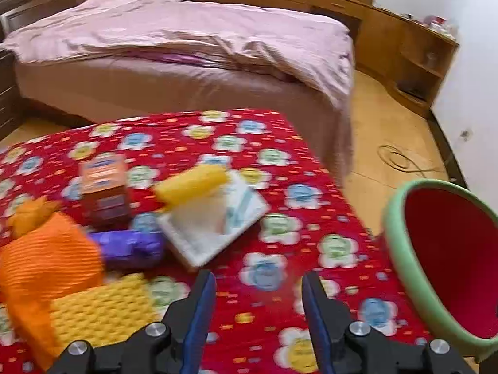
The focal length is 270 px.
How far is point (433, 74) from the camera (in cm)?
192.0
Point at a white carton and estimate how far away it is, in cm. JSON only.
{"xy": [212, 221], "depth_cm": 22.0}
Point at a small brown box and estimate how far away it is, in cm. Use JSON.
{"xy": [106, 190], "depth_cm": 20.5}
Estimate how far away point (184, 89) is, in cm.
85.4
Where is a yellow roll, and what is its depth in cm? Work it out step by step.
Position in the image: (195, 185)
Opposite edges: (157, 199), (226, 169)
Size in pixels = sqrt((226 - 157)^2 + (199 - 169)^2) = 75 px
Real size ≈ 5.9 cm
Distance = focal length * real size / size in pixels = 270 * 5.9 / 75 = 21.2 cm
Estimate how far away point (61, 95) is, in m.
1.012
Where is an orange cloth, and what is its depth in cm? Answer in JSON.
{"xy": [44, 265], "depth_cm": 14.0}
